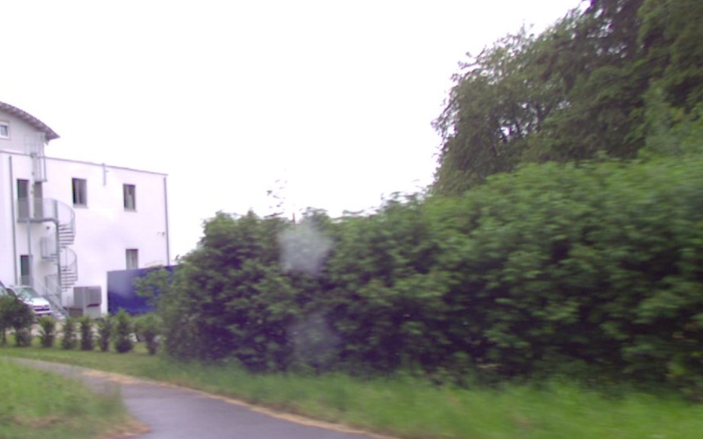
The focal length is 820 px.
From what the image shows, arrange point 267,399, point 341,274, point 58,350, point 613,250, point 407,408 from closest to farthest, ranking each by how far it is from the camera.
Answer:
1. point 407,408
2. point 267,399
3. point 613,250
4. point 341,274
5. point 58,350

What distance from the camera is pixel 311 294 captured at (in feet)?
38.6

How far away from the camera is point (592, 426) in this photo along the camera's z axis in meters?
6.48

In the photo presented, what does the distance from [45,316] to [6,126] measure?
4614cm

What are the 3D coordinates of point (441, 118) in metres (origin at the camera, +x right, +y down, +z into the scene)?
(6.23, -7.06, 63.03)

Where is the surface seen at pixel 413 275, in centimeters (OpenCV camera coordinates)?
(73, 68, 1047)

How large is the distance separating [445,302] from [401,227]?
1068 mm

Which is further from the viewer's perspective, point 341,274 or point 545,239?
point 341,274

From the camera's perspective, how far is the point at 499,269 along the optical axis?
10.1 metres

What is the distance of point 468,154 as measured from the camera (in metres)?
61.4

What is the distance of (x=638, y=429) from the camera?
6548mm

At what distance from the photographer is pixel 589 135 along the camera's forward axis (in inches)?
1362

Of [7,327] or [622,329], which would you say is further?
[7,327]

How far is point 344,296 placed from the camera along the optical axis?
36.8ft

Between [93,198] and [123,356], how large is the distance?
118 feet

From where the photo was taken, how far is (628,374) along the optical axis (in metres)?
9.68

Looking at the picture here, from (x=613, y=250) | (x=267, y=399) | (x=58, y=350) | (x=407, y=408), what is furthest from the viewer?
(x=58, y=350)

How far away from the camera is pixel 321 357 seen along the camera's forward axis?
11.2m

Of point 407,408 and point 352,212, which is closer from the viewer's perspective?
point 407,408

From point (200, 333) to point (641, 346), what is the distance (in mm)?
7157

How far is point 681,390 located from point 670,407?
6.31 feet

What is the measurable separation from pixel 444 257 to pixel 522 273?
0.99 meters

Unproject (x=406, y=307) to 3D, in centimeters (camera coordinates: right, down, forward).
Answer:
(63, 106, 1027)
